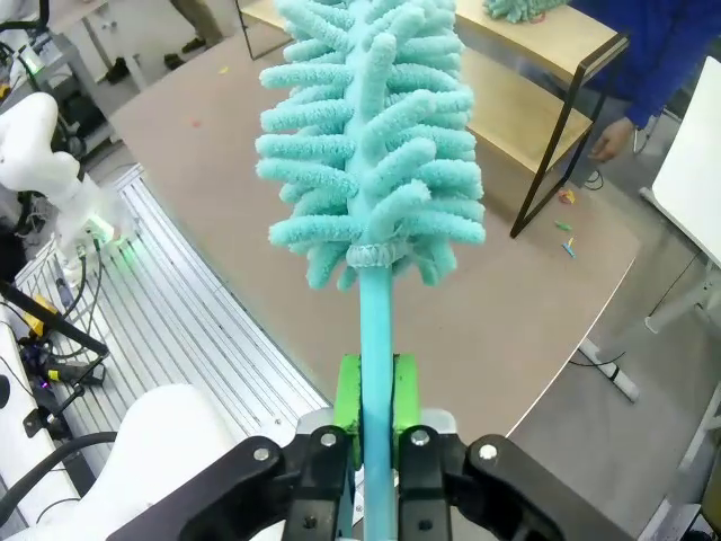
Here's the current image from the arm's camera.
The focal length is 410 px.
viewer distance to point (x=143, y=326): 0.795 m
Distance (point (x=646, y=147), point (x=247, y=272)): 2.253 m
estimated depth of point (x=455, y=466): 0.092 m
